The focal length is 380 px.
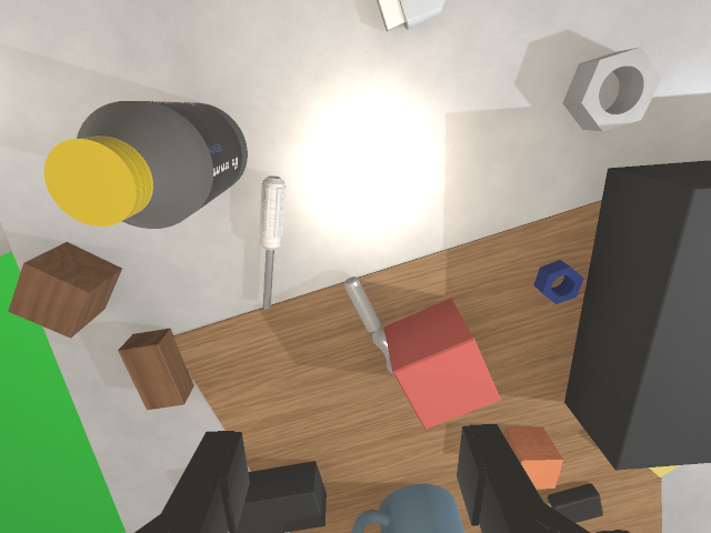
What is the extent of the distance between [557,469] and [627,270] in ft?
0.582

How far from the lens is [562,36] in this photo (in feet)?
0.720

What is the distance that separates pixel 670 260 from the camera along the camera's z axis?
20.4 cm

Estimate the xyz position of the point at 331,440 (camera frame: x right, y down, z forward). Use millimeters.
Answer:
(-21, 153, 333)

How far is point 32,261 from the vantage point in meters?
0.227

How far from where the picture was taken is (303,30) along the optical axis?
214 mm

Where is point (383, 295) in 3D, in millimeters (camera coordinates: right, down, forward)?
(21, 22, 280)

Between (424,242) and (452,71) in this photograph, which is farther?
(424,242)

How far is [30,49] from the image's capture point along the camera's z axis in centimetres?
21.3

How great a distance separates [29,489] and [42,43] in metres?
1.516

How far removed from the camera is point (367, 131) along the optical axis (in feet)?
0.775

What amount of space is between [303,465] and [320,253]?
0.662 ft

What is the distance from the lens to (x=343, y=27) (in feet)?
0.703

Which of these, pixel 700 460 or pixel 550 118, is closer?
pixel 550 118

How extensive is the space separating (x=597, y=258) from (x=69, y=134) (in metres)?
0.353

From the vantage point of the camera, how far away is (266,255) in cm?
25.6

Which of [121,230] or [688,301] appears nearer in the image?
[688,301]

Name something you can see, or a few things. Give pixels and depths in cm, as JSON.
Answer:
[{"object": "cube", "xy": [439, 364], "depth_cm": 23.8}, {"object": "block", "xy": [157, 369], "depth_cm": 27.3}, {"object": "bottle", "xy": [146, 163], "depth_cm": 14.0}, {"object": "nut", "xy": [561, 289], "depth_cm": 27.6}, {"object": "screwdriver", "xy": [271, 227], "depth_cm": 24.3}]
